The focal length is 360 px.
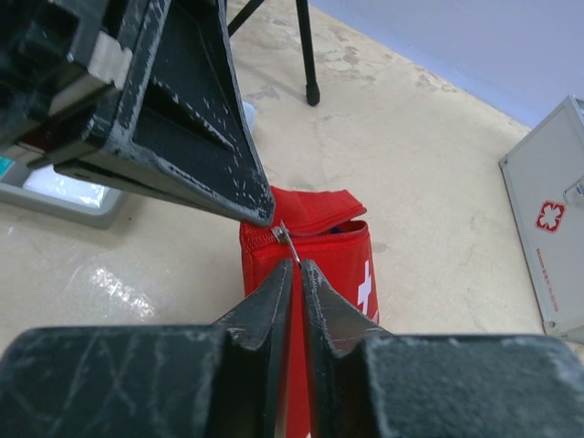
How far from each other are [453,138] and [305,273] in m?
0.46

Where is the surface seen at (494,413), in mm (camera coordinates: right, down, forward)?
(16, 16, 29)

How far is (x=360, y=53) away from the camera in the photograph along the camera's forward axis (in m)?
0.56

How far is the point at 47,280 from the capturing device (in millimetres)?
284

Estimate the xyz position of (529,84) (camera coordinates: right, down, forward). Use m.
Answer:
(0.365, -0.222, 0.562)

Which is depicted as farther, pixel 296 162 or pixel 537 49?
pixel 537 49

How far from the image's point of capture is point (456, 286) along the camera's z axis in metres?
0.38

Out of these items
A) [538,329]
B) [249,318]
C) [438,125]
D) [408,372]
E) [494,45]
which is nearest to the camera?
[408,372]

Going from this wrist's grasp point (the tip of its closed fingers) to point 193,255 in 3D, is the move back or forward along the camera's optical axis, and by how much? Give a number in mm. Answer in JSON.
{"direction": "forward", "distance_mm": 175}

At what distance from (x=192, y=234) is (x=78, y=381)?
0.32 metres

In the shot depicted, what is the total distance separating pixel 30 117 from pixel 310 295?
79mm

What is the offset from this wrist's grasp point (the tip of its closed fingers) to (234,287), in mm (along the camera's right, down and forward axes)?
(-56, 38, 169)

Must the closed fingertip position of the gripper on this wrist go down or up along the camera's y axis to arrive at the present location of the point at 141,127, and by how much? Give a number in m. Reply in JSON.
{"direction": "up", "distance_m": 0.047}

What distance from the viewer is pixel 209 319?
0.979 feet

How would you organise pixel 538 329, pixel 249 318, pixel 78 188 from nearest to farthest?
pixel 249 318
pixel 78 188
pixel 538 329

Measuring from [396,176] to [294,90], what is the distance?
0.18 metres

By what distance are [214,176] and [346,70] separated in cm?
46.2

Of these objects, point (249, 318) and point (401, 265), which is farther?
point (401, 265)

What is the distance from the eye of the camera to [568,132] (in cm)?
39.5

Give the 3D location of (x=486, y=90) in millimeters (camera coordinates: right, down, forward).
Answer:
(313, -223, 593)

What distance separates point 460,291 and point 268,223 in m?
0.29

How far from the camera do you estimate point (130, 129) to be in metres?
0.09

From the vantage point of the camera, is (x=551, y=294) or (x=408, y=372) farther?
(x=551, y=294)

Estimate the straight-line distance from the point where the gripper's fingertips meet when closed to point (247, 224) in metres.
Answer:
0.03

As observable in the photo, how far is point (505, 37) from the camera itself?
538 millimetres

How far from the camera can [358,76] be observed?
529mm

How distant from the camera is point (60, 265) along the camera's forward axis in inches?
11.51
